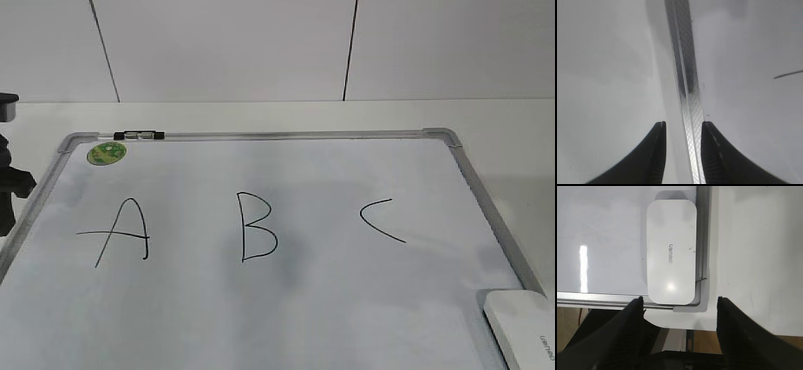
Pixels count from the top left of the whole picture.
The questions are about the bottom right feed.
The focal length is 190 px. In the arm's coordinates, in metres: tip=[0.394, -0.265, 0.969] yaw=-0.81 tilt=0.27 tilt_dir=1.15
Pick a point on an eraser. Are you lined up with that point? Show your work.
Eraser: at (671, 251)
Going straight down, the gripper lands at: (686, 275)
Error right in the picture ≈ -0.019 m
Error up in the picture ≈ 0.029 m
Picture right, in the arm's axes = (cos(yaw), sin(yaw)) = (cos(-0.81), sin(-0.81)) = (0.689, -0.724)
Picture up, in the arm's axes = (-sin(yaw), cos(yaw)) = (0.724, 0.689)
Move = error right × picture right + error up × picture up = -0.019 × (0.689, -0.724) + 0.029 × (0.724, 0.689) = (0.008, 0.034) m
New position = tip + move = (0.394, -0.265) + (0.008, 0.034) = (0.402, -0.231) m
Length of the move = √(0.008² + 0.034²) = 0.035 m
Lined up (within 0.02 m)? 0.035 ≥ 0.02, so no
